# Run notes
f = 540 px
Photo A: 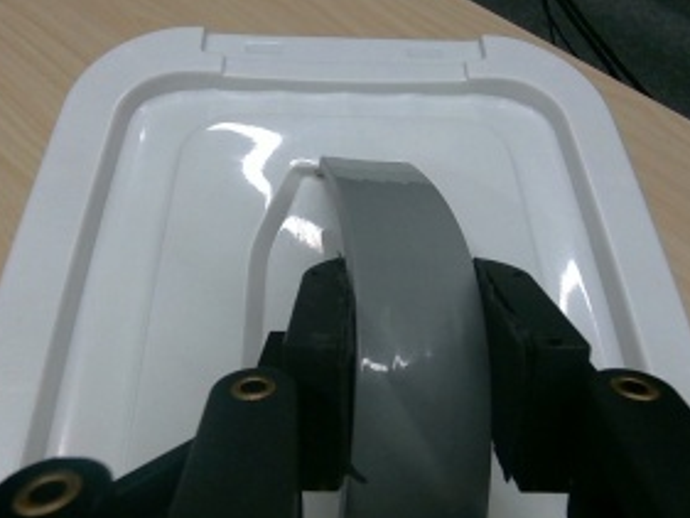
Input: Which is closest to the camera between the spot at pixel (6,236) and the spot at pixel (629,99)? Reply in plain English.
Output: Comparing the spot at pixel (6,236) and the spot at pixel (629,99), the smaller distance from the camera belongs to the spot at pixel (6,236).
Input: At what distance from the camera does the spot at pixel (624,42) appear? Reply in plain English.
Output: Along the camera's viewing axis, the spot at pixel (624,42) is 1.325 m out.
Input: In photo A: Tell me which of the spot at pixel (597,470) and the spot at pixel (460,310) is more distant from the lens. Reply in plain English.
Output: Of the spot at pixel (597,470) and the spot at pixel (460,310), the more remote from the camera is the spot at pixel (460,310).
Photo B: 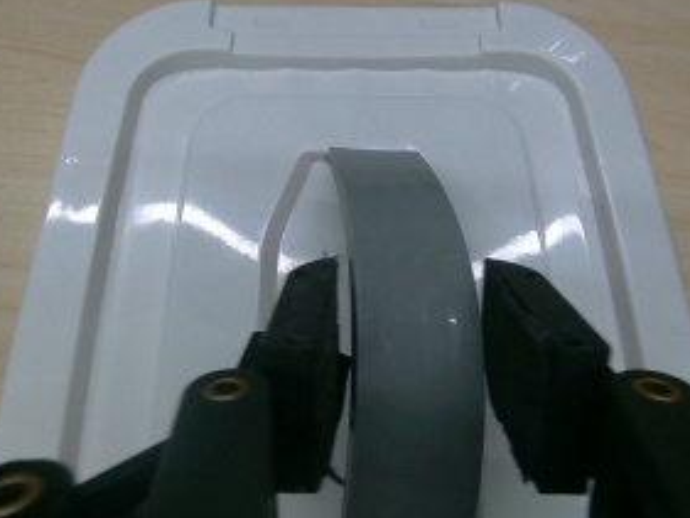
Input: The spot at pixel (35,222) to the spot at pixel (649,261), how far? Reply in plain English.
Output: A string stretched from the spot at pixel (35,222) to the spot at pixel (649,261) would measure 0.174 m.
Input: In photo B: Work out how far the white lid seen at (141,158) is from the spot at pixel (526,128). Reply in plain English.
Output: distance from the white lid seen at (141,158) to the spot at pixel (526,128) is roughly 0.115 m
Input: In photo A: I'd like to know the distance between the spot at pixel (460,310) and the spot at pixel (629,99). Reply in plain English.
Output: A straight line from the spot at pixel (460,310) to the spot at pixel (629,99) would be 0.344 m long.
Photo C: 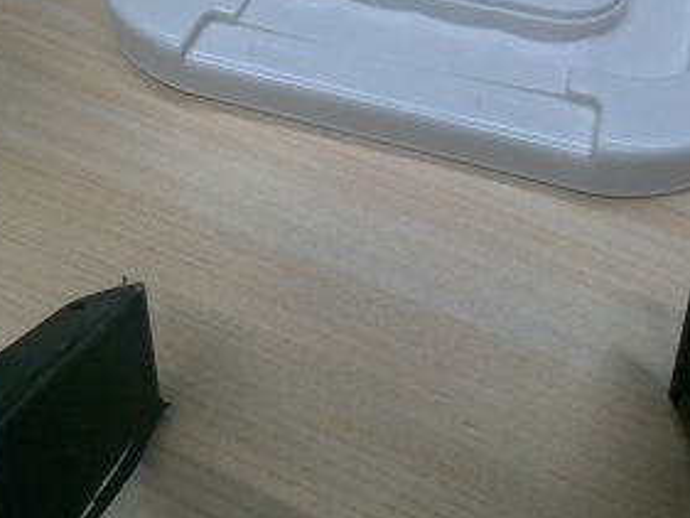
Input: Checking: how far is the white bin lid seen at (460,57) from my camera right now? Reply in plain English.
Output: From the viewpoint of this photo, the white bin lid seen at (460,57) is 0.127 m away.
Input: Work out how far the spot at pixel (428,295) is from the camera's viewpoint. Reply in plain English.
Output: The estimated depth of the spot at pixel (428,295) from the camera is 0.105 m.
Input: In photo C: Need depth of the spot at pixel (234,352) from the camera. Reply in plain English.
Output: The spot at pixel (234,352) lies at roughly 0.102 m from the camera.
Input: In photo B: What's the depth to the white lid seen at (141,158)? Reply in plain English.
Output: The white lid seen at (141,158) appears at a camera distance of 0.157 m.
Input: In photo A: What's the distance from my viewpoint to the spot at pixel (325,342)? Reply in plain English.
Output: The photo places the spot at pixel (325,342) at a depth of 0.076 m.
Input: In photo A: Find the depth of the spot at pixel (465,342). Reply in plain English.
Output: The distance between the lens and the spot at pixel (465,342) is 0.086 m.
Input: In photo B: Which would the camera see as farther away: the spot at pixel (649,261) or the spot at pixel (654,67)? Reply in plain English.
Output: Looking at the spot at pixel (649,261) and the spot at pixel (654,67), the one further back is the spot at pixel (654,67).
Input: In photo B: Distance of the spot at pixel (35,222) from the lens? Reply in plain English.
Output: From the lens, the spot at pixel (35,222) is about 0.157 m away.
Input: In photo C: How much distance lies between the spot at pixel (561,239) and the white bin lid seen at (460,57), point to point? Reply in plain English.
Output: The distance separating the spot at pixel (561,239) and the white bin lid seen at (460,57) is roughly 0.050 m.
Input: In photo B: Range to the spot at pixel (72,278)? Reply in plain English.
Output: From the lens, the spot at pixel (72,278) is about 0.142 m away.
